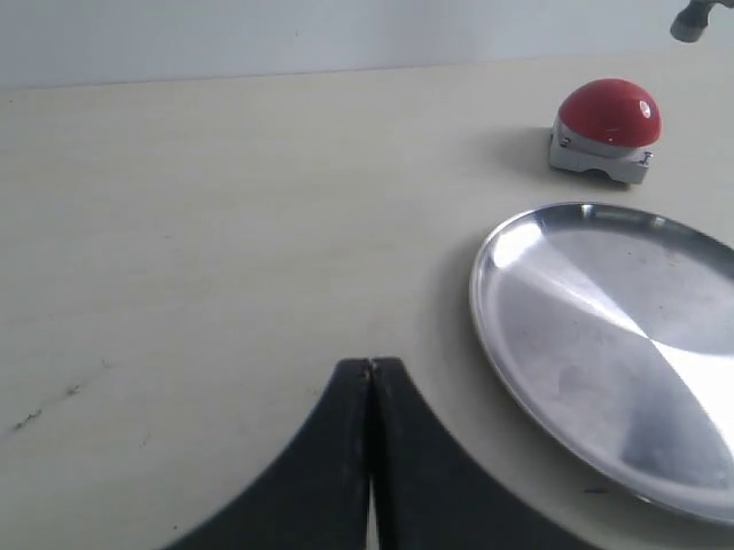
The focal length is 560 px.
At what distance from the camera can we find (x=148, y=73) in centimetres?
56.1

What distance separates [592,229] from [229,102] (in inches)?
14.01

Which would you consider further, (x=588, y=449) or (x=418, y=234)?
(x=418, y=234)

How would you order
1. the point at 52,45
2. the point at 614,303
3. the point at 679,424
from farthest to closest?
the point at 52,45
the point at 614,303
the point at 679,424

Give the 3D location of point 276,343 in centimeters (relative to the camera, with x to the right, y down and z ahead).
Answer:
(-5.5, 5.9, 35.5)

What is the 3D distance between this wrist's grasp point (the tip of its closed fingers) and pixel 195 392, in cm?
23.1

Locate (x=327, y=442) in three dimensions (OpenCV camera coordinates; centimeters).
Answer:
(-0.5, 2.8, 8.3)

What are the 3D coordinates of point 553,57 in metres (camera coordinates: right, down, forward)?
(0.242, -0.246, 0.729)

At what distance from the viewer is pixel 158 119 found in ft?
1.706

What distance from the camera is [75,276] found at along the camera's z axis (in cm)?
37.4

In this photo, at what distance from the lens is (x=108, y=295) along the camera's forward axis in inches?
14.42

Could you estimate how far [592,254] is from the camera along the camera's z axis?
0.449 m

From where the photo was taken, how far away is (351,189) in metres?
0.479

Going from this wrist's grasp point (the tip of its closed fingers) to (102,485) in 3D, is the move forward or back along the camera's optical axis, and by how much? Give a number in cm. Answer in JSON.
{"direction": "forward", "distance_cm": 16.1}

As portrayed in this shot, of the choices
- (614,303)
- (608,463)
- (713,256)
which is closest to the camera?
(608,463)

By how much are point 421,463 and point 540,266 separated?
0.378 metres

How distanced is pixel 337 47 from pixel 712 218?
1.326 ft

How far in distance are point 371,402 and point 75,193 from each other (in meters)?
0.410

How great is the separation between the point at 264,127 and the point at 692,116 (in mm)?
488

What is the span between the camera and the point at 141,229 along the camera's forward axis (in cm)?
41.4

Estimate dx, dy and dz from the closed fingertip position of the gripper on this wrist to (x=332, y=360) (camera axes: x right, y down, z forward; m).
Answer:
(-0.022, 0.037, 0.230)

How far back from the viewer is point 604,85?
0.529 meters

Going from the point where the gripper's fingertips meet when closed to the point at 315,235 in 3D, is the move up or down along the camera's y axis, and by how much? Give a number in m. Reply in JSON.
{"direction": "up", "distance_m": 0.043}

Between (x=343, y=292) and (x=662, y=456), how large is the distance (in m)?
0.216

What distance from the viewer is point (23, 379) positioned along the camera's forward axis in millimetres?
316

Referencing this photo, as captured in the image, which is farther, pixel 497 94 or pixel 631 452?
pixel 497 94
